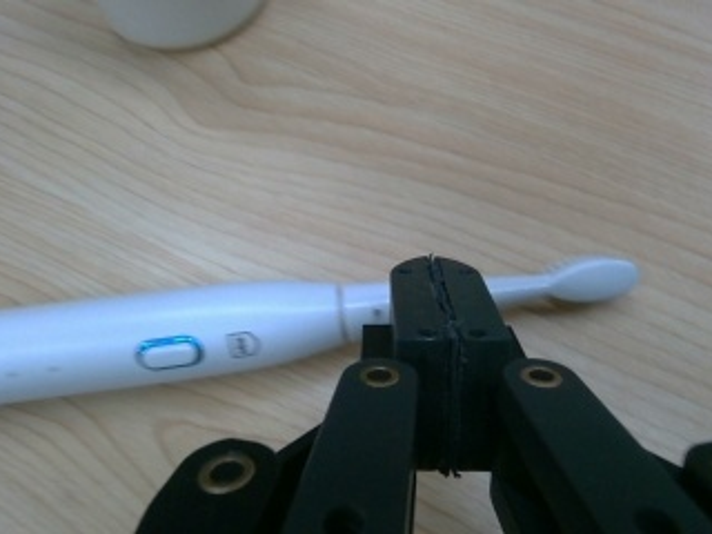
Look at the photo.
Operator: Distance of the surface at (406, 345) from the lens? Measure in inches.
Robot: ~3.0in.
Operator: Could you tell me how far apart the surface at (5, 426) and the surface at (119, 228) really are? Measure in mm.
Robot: ~65mm.
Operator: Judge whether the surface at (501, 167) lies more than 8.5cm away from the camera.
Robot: Yes.
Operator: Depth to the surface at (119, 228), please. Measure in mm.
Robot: ~165mm.
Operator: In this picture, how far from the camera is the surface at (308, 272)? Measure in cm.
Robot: ~15.1cm.
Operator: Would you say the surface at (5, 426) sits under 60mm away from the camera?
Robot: No.
